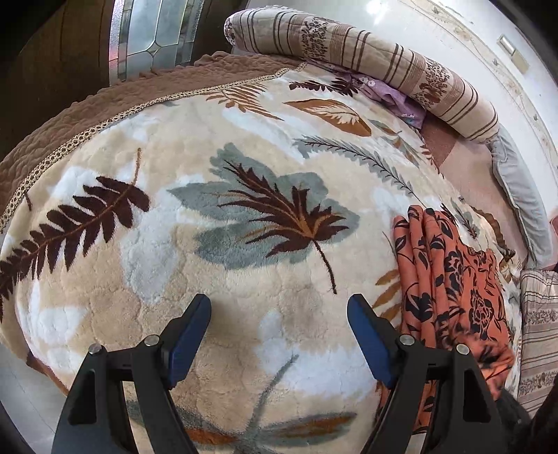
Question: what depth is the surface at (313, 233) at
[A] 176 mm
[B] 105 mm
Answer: A

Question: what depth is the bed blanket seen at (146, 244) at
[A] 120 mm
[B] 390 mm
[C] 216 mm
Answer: A

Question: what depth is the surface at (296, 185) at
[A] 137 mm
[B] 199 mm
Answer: B

